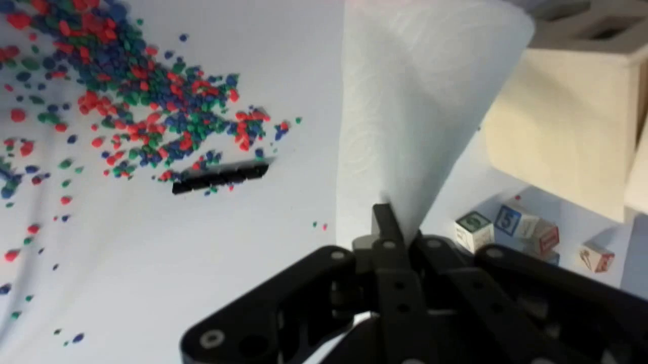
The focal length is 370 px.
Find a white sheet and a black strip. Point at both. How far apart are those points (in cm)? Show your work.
White sheet: at (395, 100), depth ~ 15.3 cm
Black strip: at (220, 177), depth ~ 30.7 cm
Offset across the image ~ 12.0 cm
Depth offset = 30.7 - 15.3 = 15.4 cm
Total distance = sqrt(offset across the image**2 + depth offset**2) = sqrt(12.0**2 + 15.4**2) = 19.5 cm
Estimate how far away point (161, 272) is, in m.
0.324
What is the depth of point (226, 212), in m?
0.325
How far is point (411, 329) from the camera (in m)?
0.080
